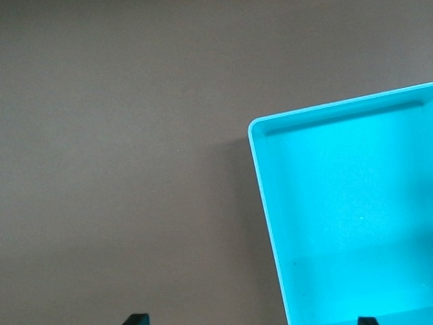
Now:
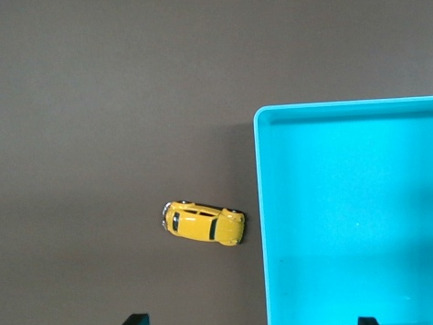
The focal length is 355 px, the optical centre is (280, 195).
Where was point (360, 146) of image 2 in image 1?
[354, 144]
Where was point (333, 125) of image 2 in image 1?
[326, 128]
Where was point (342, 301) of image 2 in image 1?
[358, 295]
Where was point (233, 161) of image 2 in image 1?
[236, 175]
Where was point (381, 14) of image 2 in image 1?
[356, 17]
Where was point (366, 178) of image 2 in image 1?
[364, 174]
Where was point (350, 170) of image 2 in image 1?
[347, 168]
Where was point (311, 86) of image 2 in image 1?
[299, 94]
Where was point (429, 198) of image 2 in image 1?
[428, 184]
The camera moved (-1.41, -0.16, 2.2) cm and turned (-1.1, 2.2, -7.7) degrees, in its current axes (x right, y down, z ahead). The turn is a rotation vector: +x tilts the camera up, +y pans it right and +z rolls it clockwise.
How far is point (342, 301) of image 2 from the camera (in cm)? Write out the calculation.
Same point in image 1: (358, 295)
Lens distortion: small
Corrected for the turn = (358, 295) rotated by (1.1, -2.2, 7.7) degrees = (330, 296)
Shift in x = 330 - 342 = -12 px
Pixels from centre = 330 - 280 = 50 px
Depth = (focal length × move right - pixels from centre × move ahead) / shift = (355 × (-1.41) - 50 × 2.2) / (-12) = (-500.55 - 110) / (-12) = -610.55 / (-12) = 50.9 cm
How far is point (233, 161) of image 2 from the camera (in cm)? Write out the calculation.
Same point in image 1: (236, 175)
Lens distortion: small
Corrected for the turn = (236, 175) rotated by (1.1, -2.2, 7.7) degrees = (226, 161)
Shift in x = 226 - 233 = -7 px, too small to triangulate
Depth by eye ≈ 47.8 cm
